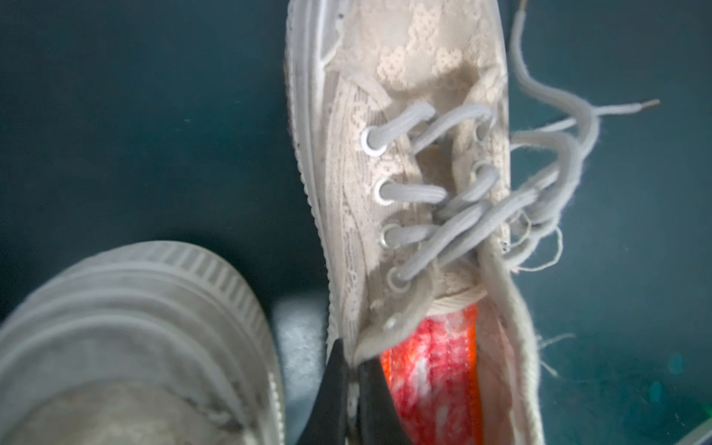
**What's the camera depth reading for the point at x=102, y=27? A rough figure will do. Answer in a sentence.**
Along the camera's viewing axis, the point at x=102, y=27 is 10 cm out.

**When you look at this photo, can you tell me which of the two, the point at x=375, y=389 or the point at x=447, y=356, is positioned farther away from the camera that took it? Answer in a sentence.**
Of the point at x=375, y=389 and the point at x=447, y=356, the more distant from the viewpoint is the point at x=447, y=356.

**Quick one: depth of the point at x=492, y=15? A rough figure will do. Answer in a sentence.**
From where the picture was taken, the point at x=492, y=15 is about 10 cm away.

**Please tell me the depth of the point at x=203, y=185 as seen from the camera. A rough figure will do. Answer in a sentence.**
From the lens, the point at x=203, y=185 is about 12 cm away.

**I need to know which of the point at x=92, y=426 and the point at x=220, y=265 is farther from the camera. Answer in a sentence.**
Given the point at x=92, y=426 and the point at x=220, y=265, the farther one from the lens is the point at x=220, y=265.

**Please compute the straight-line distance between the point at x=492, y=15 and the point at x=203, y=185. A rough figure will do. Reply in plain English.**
Straight-line distance, the point at x=492, y=15 to the point at x=203, y=185: 14 cm.

